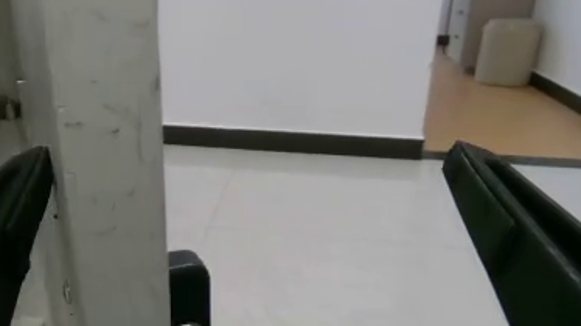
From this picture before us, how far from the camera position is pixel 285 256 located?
51.14 inches

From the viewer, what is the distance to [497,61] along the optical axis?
3.246 metres

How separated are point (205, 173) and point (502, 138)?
1.280m

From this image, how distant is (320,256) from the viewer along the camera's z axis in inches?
52.10

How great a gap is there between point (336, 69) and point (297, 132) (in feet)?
0.915

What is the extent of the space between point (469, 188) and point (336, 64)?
1.887 m

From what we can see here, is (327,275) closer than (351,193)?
Yes

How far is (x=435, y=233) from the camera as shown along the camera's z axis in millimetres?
1509

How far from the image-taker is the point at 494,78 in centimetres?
327.9

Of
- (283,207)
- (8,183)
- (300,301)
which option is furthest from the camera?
(283,207)

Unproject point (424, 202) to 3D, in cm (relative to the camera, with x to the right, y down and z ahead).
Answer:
(41.6, 12.9, 169.3)

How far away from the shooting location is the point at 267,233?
140.0cm

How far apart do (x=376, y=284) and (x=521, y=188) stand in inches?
45.39

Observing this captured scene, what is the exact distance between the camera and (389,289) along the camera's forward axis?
4.002ft

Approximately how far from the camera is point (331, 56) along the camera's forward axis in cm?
196.4

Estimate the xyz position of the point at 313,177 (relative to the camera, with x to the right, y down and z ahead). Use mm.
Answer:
(69, 53, 1781)

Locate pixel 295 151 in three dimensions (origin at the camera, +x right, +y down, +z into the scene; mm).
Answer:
(12, -43, 2027)

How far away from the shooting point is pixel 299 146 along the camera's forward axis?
6.691 ft

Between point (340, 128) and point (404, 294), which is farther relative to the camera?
point (340, 128)

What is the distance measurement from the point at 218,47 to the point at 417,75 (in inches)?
29.19

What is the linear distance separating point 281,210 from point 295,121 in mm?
589

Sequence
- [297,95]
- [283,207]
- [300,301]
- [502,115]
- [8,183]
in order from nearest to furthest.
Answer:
[8,183] → [300,301] → [283,207] → [297,95] → [502,115]

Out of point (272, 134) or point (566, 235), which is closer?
point (566, 235)
